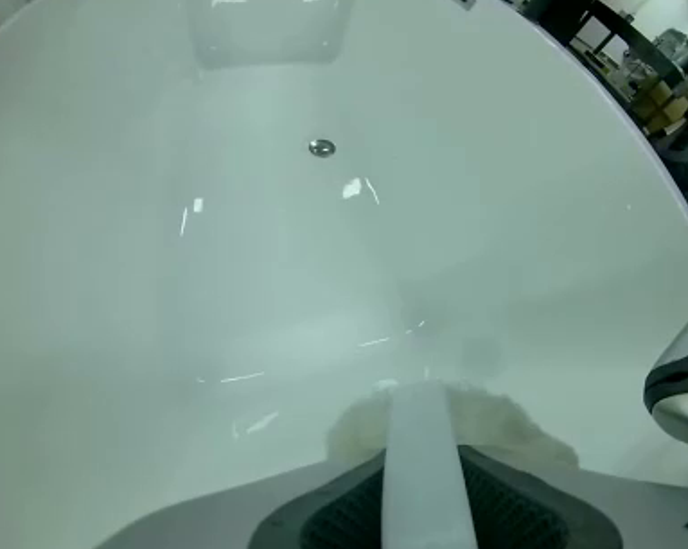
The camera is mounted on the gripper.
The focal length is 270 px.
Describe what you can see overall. The view looks down into a large, glossy white basin with a small round metal fitting and several bright reflections on its surface. A gripper with a pale central bar and dark textured sides reaches in from the bottom, with something cream-coloured and fluffy by its tip. Some cluttered dark and brown items show past the rim at the top right.
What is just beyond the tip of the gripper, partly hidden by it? A fluffy, cream-coloured patch
Range to the drain near column 320, row 149 (metres)? roughly 0.667 meters
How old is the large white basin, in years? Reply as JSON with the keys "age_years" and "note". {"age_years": null, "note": "The photo can't show how old the basin is."}
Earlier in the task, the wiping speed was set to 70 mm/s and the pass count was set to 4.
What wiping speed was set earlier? The wiping speed was set to 70 mm/s.
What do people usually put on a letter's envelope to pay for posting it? A postage stamp
